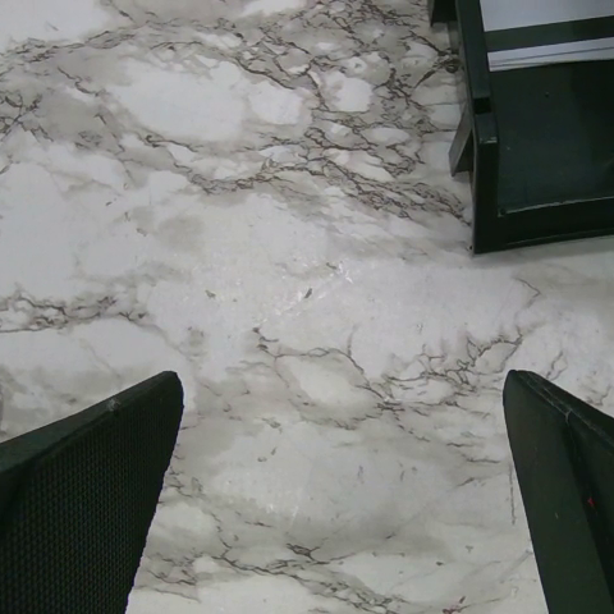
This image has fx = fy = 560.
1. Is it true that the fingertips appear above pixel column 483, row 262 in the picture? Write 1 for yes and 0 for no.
0
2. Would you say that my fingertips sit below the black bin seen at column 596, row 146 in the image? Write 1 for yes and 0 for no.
1
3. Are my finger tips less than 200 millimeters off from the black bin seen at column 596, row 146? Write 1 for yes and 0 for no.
0
